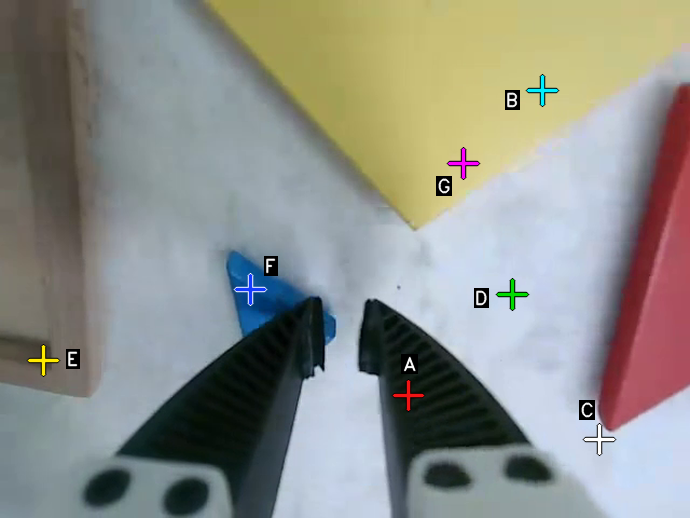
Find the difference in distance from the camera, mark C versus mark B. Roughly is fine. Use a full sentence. The offset in depth of mark C relative to mark B is 58 mm.
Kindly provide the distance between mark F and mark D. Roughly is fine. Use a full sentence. The distance from mark F to mark D is 69 mm.
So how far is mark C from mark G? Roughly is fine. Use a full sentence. The actual distance between mark C and mark G is close to 109 mm.
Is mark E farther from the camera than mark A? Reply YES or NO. YES
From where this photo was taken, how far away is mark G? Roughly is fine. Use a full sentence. The distance from the camera to mark G comes out to 103 mm.
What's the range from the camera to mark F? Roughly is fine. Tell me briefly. The camera is separated from mark F by 129 mm.
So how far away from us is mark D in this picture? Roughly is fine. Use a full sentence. From where the picture was taken, mark D is about 130 mm away.
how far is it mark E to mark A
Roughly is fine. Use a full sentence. The straight-line distance between mark E and mark A is 113 mm.
